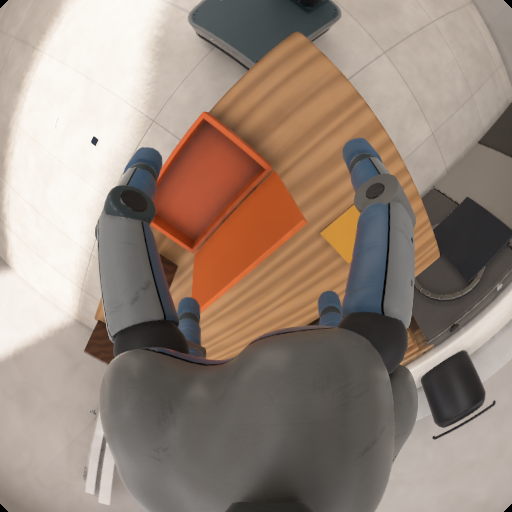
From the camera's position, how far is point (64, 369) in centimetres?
151.4

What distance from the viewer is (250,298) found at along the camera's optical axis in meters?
0.539

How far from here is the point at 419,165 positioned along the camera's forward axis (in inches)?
40.91

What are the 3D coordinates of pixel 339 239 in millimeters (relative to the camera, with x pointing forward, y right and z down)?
(429, 176, -35)

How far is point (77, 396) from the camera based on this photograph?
1.439 m

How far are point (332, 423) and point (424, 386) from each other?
1567 mm

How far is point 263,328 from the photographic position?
0.623 meters

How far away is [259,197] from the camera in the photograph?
0.308 meters

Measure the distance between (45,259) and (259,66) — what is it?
246.9 centimetres

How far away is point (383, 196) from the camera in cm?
6.6

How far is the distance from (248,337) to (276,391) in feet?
2.203

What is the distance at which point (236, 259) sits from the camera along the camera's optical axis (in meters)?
0.278

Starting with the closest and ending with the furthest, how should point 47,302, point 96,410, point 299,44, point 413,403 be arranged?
point 413,403, point 299,44, point 96,410, point 47,302

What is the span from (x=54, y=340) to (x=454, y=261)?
367.7cm

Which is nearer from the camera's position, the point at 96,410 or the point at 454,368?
the point at 454,368

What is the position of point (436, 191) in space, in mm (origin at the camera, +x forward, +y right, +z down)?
(1073, 1256, -449)

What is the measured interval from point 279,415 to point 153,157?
12.7cm

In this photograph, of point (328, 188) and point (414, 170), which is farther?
point (414, 170)

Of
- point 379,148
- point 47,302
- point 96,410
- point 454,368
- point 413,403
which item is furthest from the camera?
point 47,302

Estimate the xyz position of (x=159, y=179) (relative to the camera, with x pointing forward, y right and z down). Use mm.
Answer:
(316, -160, -127)

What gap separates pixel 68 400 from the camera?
1321 millimetres

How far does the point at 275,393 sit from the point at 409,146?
1515 millimetres
